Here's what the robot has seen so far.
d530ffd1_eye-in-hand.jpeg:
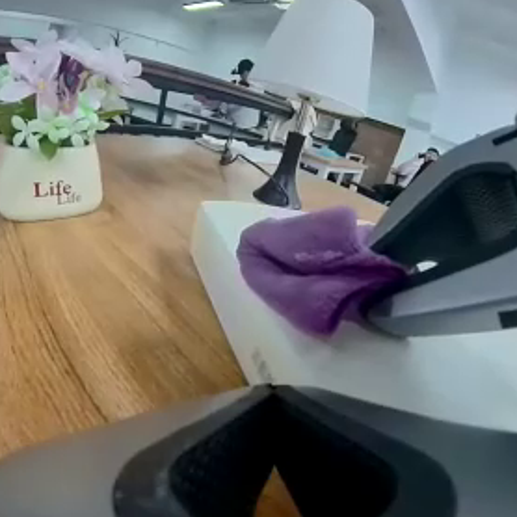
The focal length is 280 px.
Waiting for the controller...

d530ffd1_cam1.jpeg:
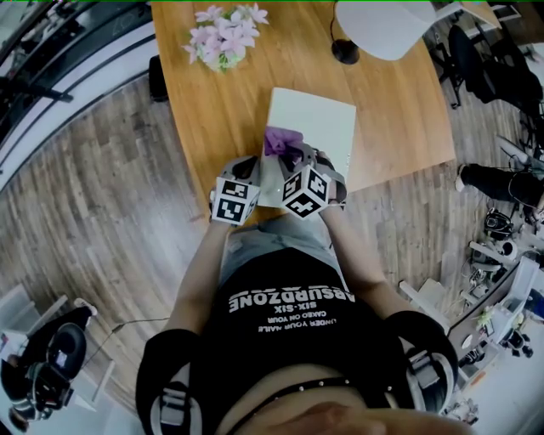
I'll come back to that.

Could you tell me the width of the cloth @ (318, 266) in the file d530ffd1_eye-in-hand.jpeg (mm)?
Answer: 70
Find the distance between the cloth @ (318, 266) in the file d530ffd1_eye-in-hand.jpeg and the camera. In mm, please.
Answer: 120
